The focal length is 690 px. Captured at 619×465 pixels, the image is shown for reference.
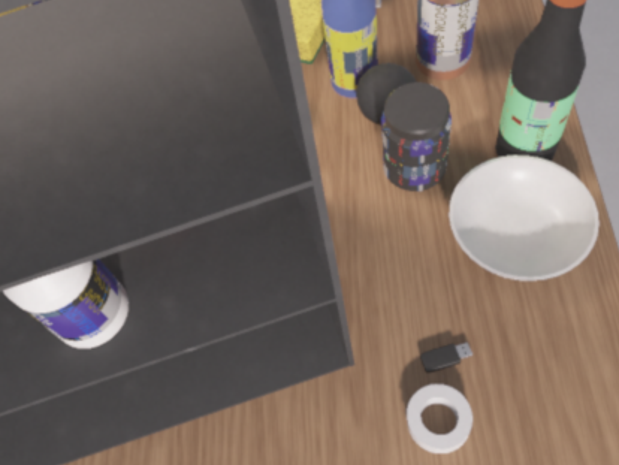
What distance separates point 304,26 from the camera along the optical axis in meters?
0.797

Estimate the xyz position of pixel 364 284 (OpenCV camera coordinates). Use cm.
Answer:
(5.3, 5.1, 68.4)

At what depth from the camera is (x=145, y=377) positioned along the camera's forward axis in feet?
2.159

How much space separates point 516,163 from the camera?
2.282 ft

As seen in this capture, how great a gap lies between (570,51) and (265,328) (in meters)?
0.365

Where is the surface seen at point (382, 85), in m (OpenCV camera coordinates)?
(0.075, -0.152, 0.715)

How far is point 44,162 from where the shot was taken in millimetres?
384

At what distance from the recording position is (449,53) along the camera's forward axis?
74.9cm

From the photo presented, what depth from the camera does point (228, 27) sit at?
16.38 inches

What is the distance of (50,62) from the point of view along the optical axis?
0.420 metres

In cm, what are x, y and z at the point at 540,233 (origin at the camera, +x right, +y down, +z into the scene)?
(22.4, 0.1, 68.4)

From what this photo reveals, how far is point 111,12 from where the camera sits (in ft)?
1.424

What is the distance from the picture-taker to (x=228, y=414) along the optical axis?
0.638 m

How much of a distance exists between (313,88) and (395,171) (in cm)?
17.1
